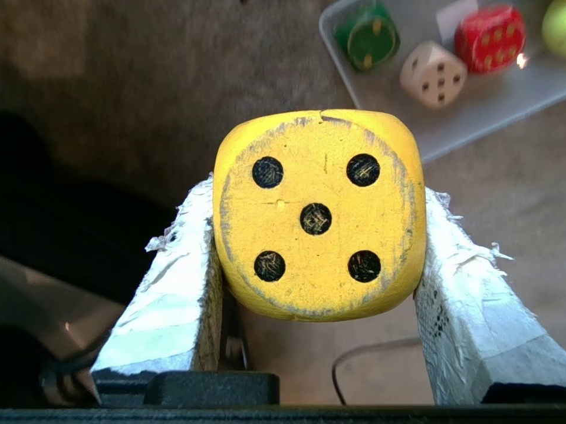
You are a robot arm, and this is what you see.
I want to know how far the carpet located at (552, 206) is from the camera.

0.53m

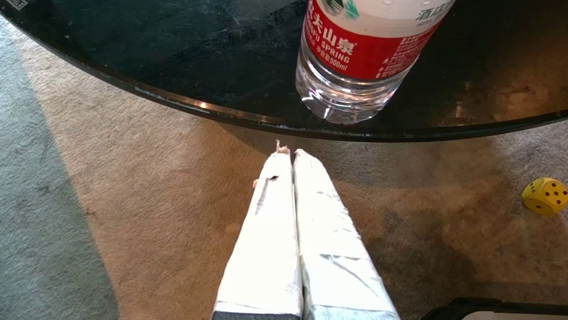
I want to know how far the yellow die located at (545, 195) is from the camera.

0.65m

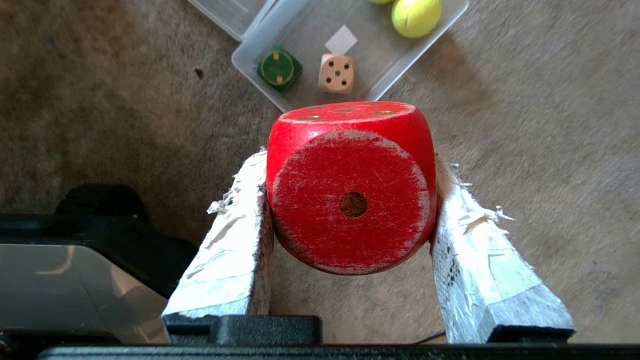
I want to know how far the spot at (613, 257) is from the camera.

0.57m

